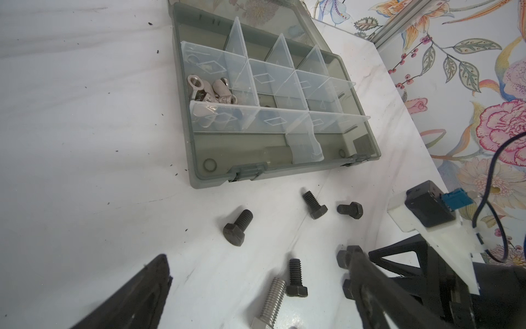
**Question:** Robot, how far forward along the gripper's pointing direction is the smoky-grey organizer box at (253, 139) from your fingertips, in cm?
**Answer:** Counting only the direction the gripper points, the smoky-grey organizer box at (253, 139) is ahead of the jaw tips by 17.5 centimetres.

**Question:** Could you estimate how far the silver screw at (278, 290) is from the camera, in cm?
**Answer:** The distance from the camera to the silver screw at (278, 290) is 18.9 centimetres.

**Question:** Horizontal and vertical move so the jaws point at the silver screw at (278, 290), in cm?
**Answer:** You point straight at the silver screw at (278, 290) after moving 2.0 centimetres right and 10.9 centimetres down.

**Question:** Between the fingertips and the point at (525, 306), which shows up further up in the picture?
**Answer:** In the picture, the fingertips appear further up.

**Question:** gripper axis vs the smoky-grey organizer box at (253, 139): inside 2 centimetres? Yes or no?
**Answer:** yes

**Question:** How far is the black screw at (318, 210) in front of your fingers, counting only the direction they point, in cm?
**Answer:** Along where the gripper points, the separation between its tips and the black screw at (318, 210) is 12.6 centimetres.

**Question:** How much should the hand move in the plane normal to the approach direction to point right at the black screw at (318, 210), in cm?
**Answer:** To center the black screw at (318, 210) on the tool axis, the gripper moves 7.9 centimetres right and 7.7 centimetres down.

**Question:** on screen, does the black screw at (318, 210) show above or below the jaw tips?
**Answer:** In the 2D image, the black screw at (318, 210) is above the jaw tips.

